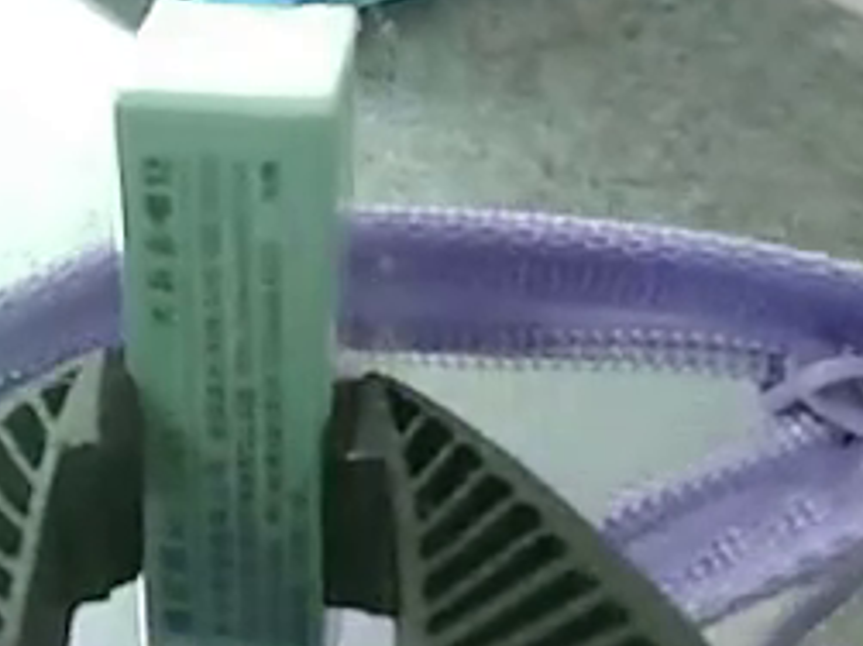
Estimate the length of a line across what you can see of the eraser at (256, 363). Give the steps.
Physical size ≈ 1.6 cm
Edge pixels: (127, 358), (333, 367)
Apparent size = √((333 − 127)² + (367 − 358)²) = 206 px
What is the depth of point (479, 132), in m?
0.442
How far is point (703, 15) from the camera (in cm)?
47.9
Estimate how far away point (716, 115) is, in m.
0.444
